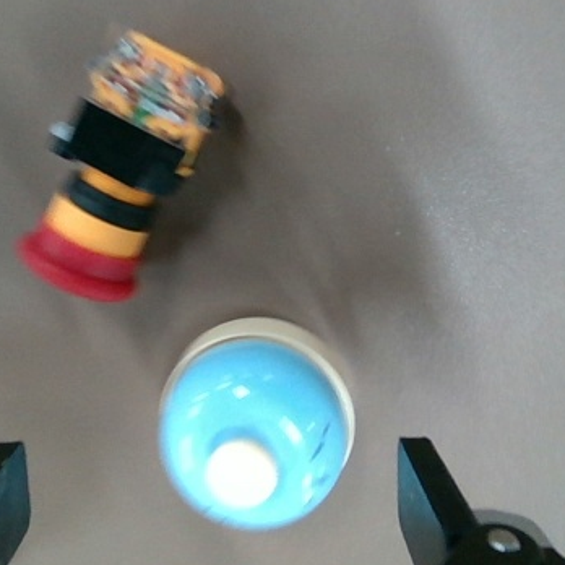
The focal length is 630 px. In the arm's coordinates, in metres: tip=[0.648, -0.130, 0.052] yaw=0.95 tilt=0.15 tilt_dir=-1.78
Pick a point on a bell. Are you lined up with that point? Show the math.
Bell: pixel (257, 426)
Spot straight below the gripper: (224, 418)
Offset right in the picture ≈ 0.009 m
Offset up in the picture ≈ -0.001 m
Picture right, in the arm's axes = (cos(yaw), sin(yaw)) = (cos(0.95), sin(0.95)) = (0.582, 0.813)
Picture up, in the arm's axes = (-sin(yaw), cos(yaw)) = (-0.813, 0.582)
Move = offset right × picture right + offset up × picture up = 0.009 × (0.582, 0.813) + (-0.001) × (-0.813, 0.582) = (0.006, 0.007) m
Goal = tip + move = (0.648, -0.130) + (0.006, 0.007) = (0.654, -0.123) m
Distance to move = √(0.006² + 0.007²) = 0.009 m
Lined up (within 0.02 m)? 0.009 < 0.02, so yes
